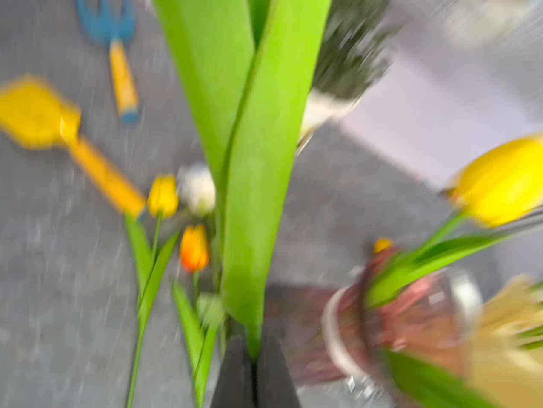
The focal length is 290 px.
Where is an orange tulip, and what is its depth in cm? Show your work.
Location: (195, 241)
Opposite edges: (194, 226), (194, 271)
Span in pixels = 271 − 226 = 45 px
Actual span ≈ 5.0 cm
Depth = focal length × actual span ÷ span in pixels = 290 × 5.0 ÷ 45 = 32.2 cm
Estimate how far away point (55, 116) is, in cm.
32.1
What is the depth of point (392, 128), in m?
0.611
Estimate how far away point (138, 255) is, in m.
0.318
